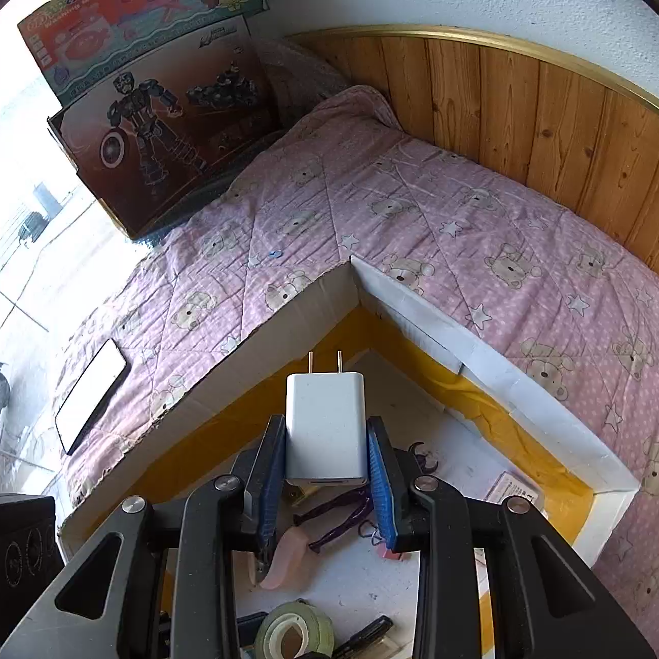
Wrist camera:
Edge to edge, the white USB charger at pixel (325, 426) spans 3.1 cm.
Of the white USB charger at pixel (325, 426) and the phone at pixel (89, 396), the more remote from the camera is the phone.
Relative to the camera, the pink quilt at pixel (477, 213) sits at a depth of 34.8 cm.
